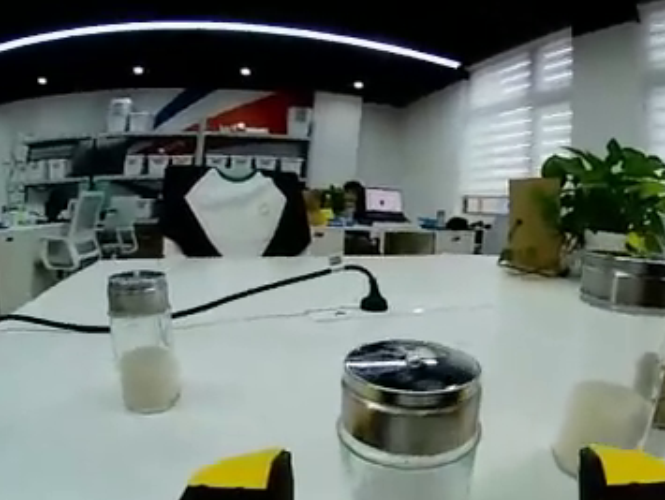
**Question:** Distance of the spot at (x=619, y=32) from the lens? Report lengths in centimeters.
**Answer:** The depth is 203.8 cm.

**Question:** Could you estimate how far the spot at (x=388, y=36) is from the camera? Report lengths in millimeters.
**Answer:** Roughly 3936 mm from the viewpoint.

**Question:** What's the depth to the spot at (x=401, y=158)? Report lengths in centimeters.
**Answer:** I'd estimate 560.9 cm.

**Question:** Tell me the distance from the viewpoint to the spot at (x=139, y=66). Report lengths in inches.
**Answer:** That's 168.9 in.

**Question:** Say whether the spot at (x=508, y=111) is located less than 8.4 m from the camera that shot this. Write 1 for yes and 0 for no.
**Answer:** 1

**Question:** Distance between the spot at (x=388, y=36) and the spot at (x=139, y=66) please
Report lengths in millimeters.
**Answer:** My estimate is 3164 mm.

